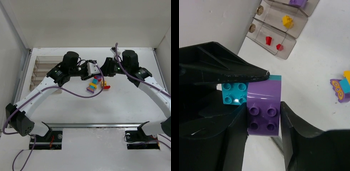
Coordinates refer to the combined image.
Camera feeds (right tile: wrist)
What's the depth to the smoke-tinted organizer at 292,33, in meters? The smoke-tinted organizer at 292,33 sits 0.489 m from the camera.
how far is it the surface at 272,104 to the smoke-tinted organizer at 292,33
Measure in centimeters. The real-world distance between the surface at 272,104 and the smoke-tinted organizer at 292,33 is approximately 41.9 cm.
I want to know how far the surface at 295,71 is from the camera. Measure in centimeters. The camera is separated from the surface at 295,71 by 46.2 cm.
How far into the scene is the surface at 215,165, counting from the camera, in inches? From the lens, the surface at 215,165 is about 2.5 in away.
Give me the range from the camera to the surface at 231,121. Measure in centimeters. From where the picture was taken, the surface at 231,121 is about 9.3 cm away.
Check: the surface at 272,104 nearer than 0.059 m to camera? nope
